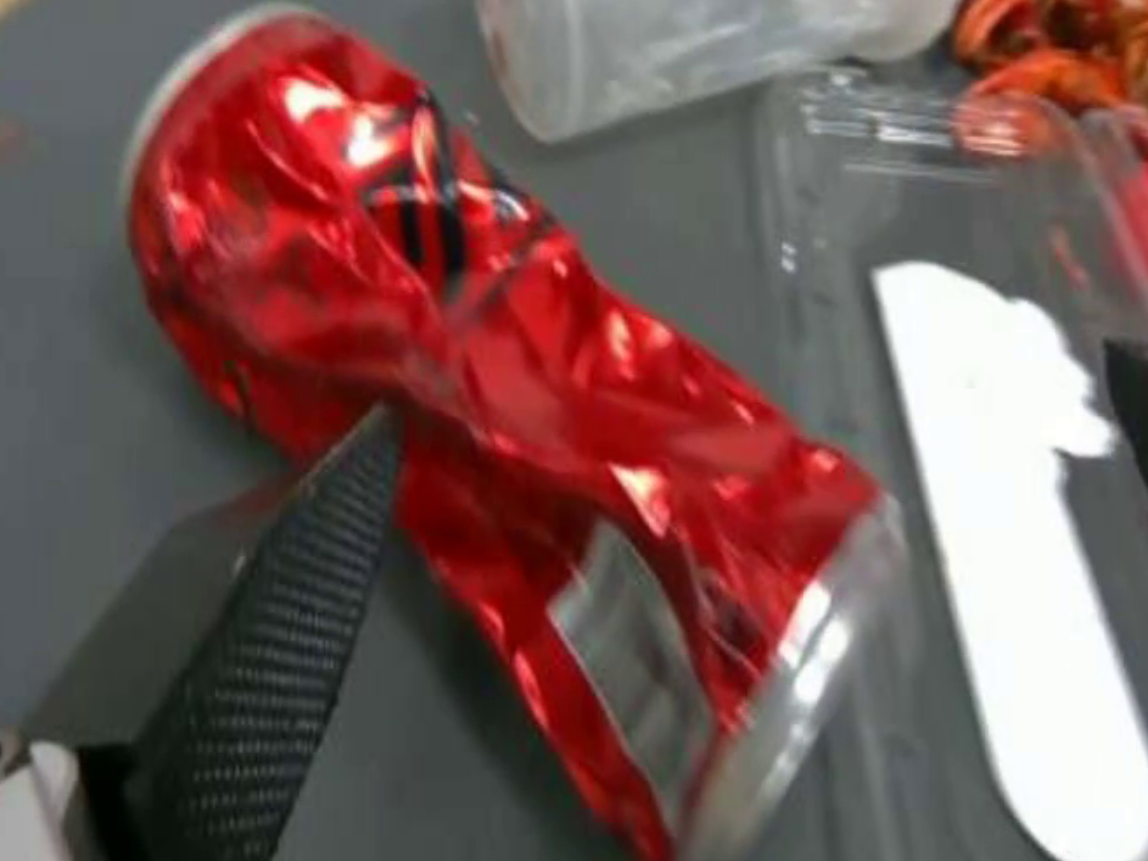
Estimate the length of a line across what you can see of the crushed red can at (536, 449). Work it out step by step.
Physical size ≈ 13.2 cm
Endpoints: (166, 79), (816, 729)
Size in pixels = √((816 − 166)² + (729 − 79)²) = 919 px
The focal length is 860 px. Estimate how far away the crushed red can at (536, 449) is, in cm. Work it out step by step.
Depth = focal length × physical size / size in pixels = 860 × 13.2 / 919 = 12.4 cm
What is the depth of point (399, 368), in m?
0.131
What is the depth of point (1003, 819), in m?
0.157
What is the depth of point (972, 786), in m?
0.160
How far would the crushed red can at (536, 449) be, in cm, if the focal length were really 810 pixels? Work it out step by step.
Depth = focal length × physical size / size in pixels = 810 × 13.2 / 919 = 11.6 cm
